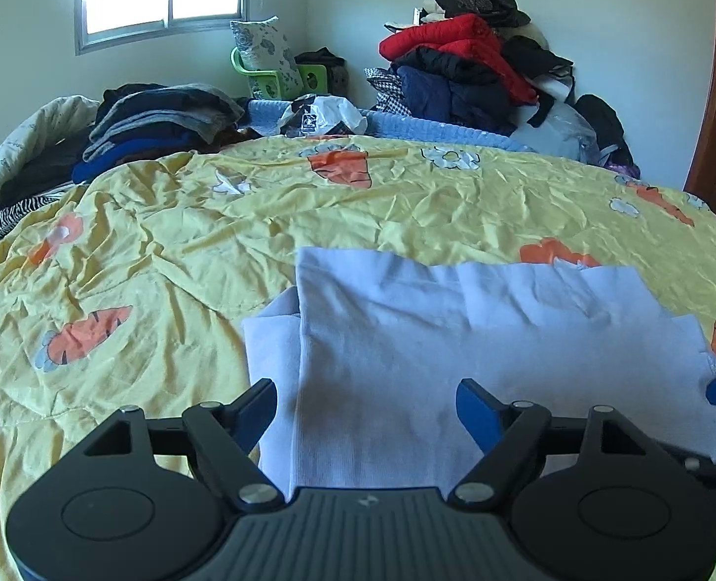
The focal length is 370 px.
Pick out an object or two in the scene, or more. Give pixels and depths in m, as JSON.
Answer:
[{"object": "yellow carrot-print bedspread", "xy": [174, 244], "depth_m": 0.316}, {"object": "green basket", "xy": [272, 79], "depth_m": 1.669}, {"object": "pale lilac garment", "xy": [470, 343], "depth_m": 0.225}]

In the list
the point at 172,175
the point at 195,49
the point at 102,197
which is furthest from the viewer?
the point at 195,49

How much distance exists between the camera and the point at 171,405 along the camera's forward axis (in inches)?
7.42

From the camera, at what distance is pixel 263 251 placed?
1.020 ft

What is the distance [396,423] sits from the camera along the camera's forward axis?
0.172 metres

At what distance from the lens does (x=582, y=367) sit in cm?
20.8

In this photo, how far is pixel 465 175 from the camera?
0.484 metres

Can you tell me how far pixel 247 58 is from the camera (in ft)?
5.326

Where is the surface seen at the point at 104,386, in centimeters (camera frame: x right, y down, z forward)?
(-16.4, 6.1, 19.2)

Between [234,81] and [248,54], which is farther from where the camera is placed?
[234,81]

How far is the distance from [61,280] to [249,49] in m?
1.850

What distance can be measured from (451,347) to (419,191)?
0.259 metres

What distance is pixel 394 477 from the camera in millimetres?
149

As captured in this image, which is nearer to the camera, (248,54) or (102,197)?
(102,197)

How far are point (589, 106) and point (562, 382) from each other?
6.203ft

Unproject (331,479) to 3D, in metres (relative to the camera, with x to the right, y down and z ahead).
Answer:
(-0.012, 0.081, 0.144)

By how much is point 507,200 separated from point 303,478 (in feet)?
1.312

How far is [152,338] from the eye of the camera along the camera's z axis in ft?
0.745
